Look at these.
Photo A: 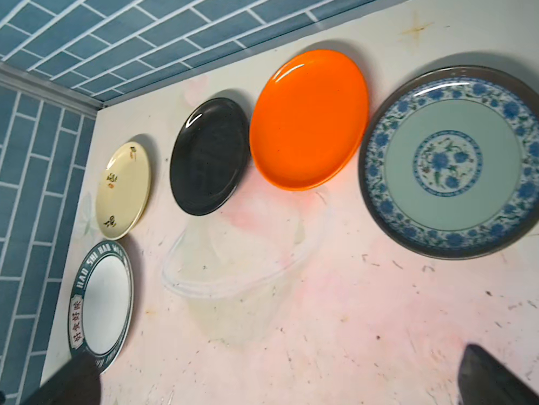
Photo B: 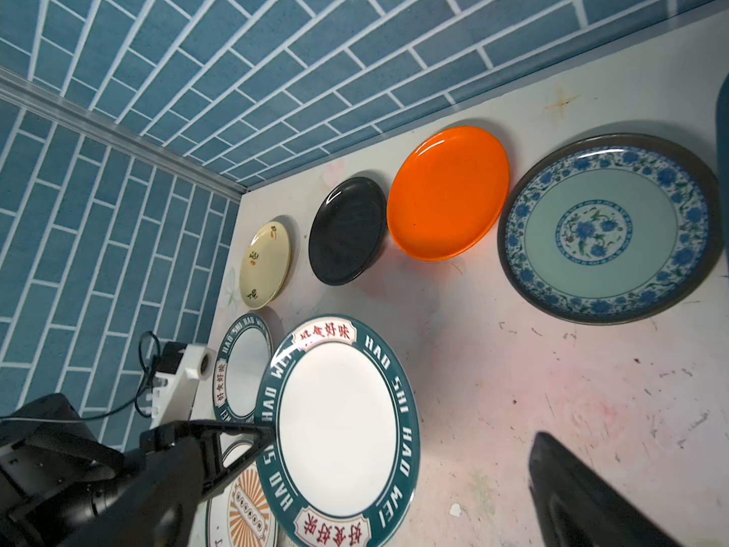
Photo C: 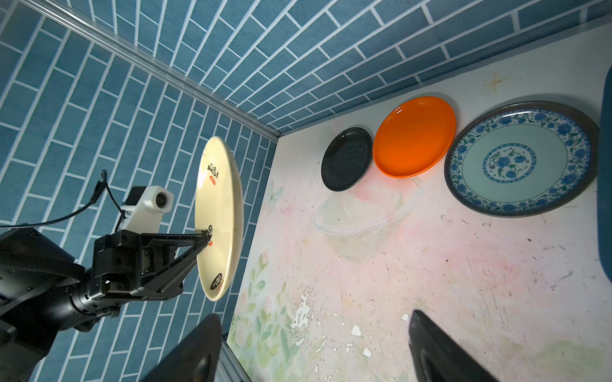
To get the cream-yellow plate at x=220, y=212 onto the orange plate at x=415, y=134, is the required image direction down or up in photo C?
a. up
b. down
a. up
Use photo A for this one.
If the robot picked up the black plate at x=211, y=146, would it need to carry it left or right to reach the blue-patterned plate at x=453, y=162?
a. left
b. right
b. right
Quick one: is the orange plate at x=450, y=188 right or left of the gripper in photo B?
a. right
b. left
a. right
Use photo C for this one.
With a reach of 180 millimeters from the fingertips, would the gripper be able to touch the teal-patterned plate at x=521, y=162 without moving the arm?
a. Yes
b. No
b. No
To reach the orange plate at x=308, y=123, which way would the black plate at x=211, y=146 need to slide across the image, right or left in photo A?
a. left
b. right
b. right
